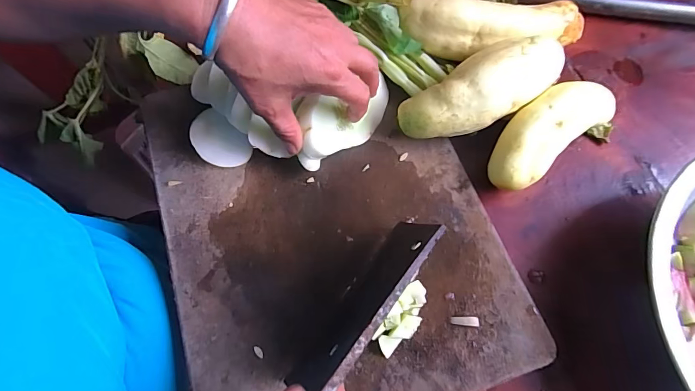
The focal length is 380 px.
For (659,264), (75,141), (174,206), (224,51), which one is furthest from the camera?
(75,141)

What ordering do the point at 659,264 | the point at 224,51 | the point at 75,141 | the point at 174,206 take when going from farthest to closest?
the point at 75,141 > the point at 174,206 > the point at 659,264 > the point at 224,51

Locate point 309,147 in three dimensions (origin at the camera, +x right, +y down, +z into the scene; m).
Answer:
(-0.033, -0.042, 0.328)

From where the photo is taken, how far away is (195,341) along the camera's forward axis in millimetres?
305

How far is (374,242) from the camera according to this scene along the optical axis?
13.22 inches

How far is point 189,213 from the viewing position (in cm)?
34.6

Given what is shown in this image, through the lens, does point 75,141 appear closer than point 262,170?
No

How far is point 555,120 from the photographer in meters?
0.337

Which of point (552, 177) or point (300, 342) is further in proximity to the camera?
point (552, 177)

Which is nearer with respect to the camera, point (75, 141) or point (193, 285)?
point (193, 285)

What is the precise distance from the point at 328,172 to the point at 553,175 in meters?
0.217

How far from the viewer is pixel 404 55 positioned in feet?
1.200

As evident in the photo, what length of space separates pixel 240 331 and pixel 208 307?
35 mm

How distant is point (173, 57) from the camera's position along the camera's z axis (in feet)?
1.369

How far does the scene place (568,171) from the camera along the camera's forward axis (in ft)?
1.222

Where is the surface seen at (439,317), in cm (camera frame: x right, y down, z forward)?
(7.6, 10.0, 31.2)

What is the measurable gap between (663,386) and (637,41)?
14.21 inches

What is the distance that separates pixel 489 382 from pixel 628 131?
290mm

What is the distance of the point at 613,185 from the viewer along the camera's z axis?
37.0cm

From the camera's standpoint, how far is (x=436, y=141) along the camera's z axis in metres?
0.370

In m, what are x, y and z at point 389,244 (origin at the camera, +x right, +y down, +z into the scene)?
(0.037, 0.043, 0.332)

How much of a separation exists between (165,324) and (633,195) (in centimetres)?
44.8

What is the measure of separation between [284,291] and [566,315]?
24.2 centimetres
